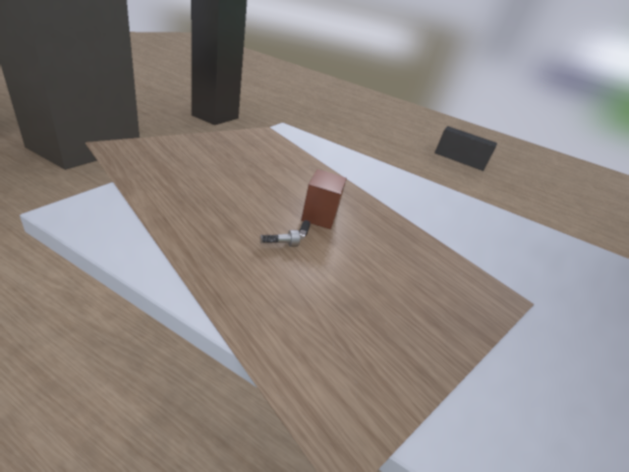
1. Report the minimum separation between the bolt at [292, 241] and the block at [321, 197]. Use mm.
51 millimetres
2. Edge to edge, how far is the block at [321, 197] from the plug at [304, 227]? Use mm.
8 millimetres
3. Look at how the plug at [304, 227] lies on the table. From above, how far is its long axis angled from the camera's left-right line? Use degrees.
79 deg
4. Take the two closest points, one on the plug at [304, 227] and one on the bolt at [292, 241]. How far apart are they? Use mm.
6 millimetres
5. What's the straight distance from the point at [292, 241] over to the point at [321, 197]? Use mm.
84 millimetres
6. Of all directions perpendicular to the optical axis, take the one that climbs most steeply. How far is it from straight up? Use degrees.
35 deg
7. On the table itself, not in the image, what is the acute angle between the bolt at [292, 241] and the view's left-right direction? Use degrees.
17 deg
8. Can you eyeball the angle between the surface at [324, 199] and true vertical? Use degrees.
0 deg
